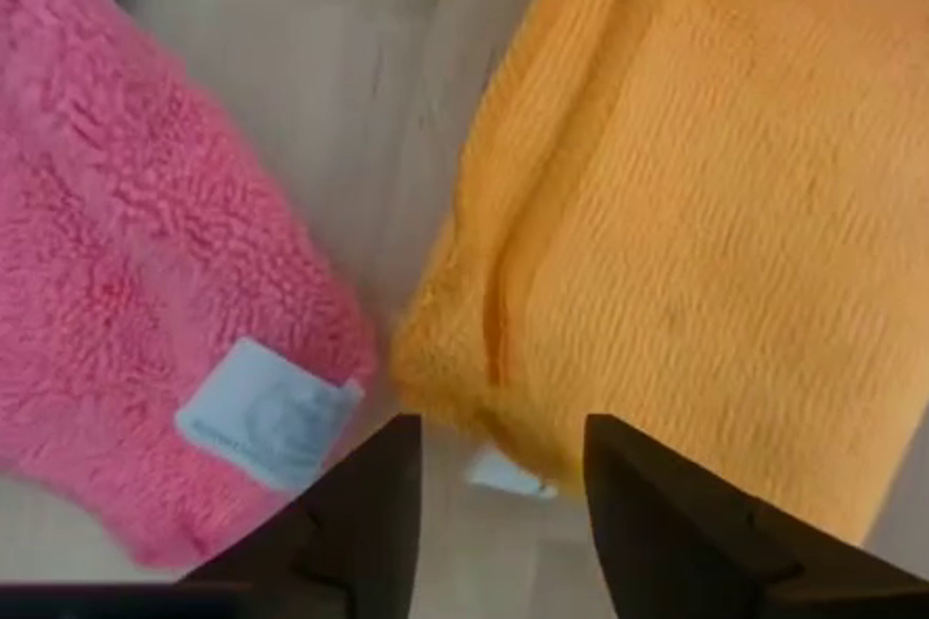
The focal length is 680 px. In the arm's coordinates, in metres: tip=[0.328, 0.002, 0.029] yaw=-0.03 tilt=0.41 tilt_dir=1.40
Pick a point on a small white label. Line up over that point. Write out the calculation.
Small white label: pixel (505, 473)
Going straight down, the gripper lands at: (501, 427)
Gap right in the image ≈ 0.003 m
Gap up in the image ≈ -0.011 m
Image right, in the arm's axes = (cos(yaw), sin(yaw)) = (cos(-0.03), sin(-0.03)) = (1.000, -0.030)
Image up, in the arm's axes = (-sin(yaw), cos(yaw)) = (0.030, 1.000)
Move = gap right * image right + gap up * image up = 0.003 * (1.000, -0.030) + (-0.011) * (0.030, 1.000) = (0.003, -0.011) m
Goal = tip + move = (0.328, 0.002) + (0.003, -0.011) = (0.331, -0.009) m
Length of the move = sqrt(0.003^2 + (-0.011)^2) = 0.011 m
Lined up before moving (within 0.02 m)? 0.011 < 0.02, so yes
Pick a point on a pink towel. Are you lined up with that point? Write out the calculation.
Pink towel: pixel (34, 237)
Going straight down, the gripper lands at: (501, 427)
Gap right in the image ≈ -0.083 m
Gap up in the image ≈ 0.035 m
Image right, in the arm's axes = (cos(yaw), sin(yaw)) = (cos(-0.03), sin(-0.03)) = (1.000, -0.030)
Image up, in the arm's axes = (-sin(yaw), cos(yaw)) = (0.030, 1.000)
Move = gap right * image right + gap up * image up = -0.083 * (1.000, -0.030) + 0.035 * (0.030, 1.000) = (-0.082, 0.037) m
Goal = tip + move = (0.328, 0.002) + (-0.082, 0.037) = (0.246, 0.039) m
Length of the move = sqrt((-0.082)^2 + 0.037^2) = 0.090 m
Lined up (within 0.02 m)? 0.090 >= 0.02, so no
